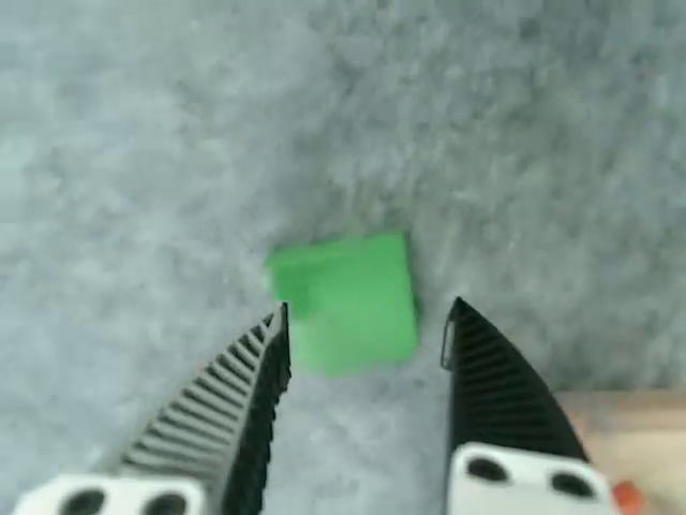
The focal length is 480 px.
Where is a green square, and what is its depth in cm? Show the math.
Pixel: (345, 302)
Edge pixels: (336, 239), (353, 371)
Apparent span = √((353 - 336)² + (371 - 239)²) = 133 px
True span ≈ 3.7 cm
Depth = focal length · true span / apparent span = 480 · 3.7 / 133 = 13.4 cm
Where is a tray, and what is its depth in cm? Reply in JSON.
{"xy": [627, 412], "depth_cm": 14.6}
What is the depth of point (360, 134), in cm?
11.9
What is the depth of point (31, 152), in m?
0.117
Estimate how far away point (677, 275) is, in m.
0.138
